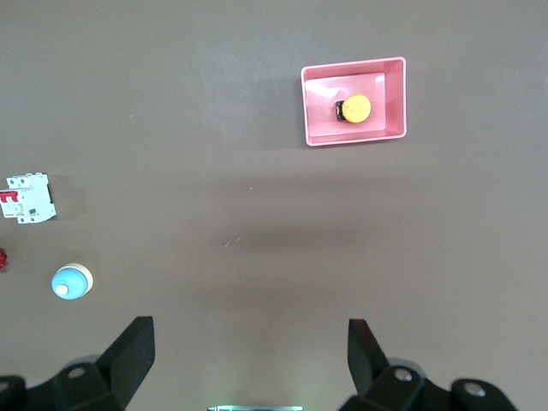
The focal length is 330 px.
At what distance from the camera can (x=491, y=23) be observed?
50.1cm

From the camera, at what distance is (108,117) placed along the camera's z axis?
540mm

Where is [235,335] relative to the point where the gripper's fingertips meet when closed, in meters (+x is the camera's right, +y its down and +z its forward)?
(-0.068, 0.187, 0.471)

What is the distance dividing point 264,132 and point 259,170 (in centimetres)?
6.4

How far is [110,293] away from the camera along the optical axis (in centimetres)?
61.7

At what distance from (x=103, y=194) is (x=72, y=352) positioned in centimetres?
33.5

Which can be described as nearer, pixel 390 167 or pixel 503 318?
pixel 390 167

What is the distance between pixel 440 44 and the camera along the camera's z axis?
0.509 metres

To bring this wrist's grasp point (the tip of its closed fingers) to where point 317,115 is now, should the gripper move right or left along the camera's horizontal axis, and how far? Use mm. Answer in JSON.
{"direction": "right", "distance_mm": 77}

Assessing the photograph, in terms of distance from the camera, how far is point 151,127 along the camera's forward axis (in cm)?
54.3

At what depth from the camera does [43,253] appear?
0.599 m

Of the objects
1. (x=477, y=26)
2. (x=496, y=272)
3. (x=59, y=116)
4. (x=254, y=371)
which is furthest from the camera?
(x=254, y=371)

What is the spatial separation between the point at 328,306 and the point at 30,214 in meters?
0.534

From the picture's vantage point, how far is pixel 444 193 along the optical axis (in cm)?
56.5

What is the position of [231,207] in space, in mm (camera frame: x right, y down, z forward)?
(-77, 1, 575)

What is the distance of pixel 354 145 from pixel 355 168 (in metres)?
0.037

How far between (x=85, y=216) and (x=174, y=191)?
16.8 centimetres

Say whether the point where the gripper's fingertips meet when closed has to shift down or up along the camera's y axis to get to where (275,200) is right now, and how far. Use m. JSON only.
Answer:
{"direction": "up", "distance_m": 0.070}

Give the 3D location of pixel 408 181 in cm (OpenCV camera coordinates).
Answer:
(22.4, -4.2, 56.1)

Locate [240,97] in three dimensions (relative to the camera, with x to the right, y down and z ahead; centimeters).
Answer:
(-5.8, -17.6, 53.1)

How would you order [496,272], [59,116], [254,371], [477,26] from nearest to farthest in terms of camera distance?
[477,26] < [59,116] < [496,272] < [254,371]

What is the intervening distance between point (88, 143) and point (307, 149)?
0.367 metres

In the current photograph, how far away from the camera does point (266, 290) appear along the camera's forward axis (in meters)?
0.612

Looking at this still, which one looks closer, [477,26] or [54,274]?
[477,26]

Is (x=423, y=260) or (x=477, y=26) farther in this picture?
(x=423, y=260)

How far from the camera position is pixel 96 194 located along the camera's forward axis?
22.51 inches

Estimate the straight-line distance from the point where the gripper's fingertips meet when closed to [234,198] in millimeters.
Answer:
418
